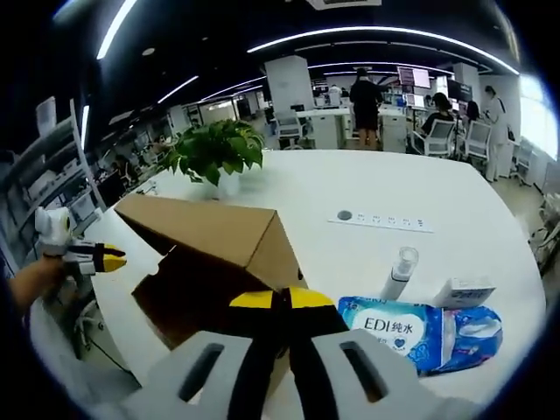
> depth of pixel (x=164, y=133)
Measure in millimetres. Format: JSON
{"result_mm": 5149}
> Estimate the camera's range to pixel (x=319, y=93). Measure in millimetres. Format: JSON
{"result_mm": 5025}
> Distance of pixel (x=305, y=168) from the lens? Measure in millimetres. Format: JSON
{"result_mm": 784}
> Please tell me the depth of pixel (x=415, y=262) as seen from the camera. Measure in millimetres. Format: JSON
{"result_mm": 176}
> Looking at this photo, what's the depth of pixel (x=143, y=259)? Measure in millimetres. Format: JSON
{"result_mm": 450}
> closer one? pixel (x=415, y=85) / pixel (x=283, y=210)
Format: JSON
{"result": "pixel (x=283, y=210)"}
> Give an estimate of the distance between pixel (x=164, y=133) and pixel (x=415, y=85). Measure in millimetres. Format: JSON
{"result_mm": 7024}
